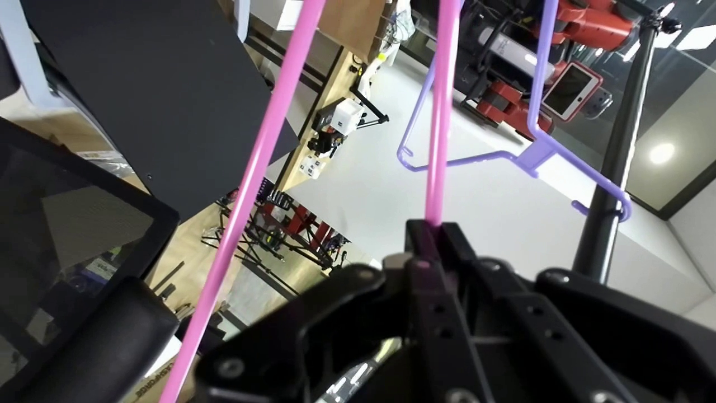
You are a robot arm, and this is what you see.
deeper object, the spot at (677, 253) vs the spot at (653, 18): spot at (677, 253)
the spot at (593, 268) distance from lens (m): 0.29
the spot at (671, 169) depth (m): 3.50
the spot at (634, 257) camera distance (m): 2.57
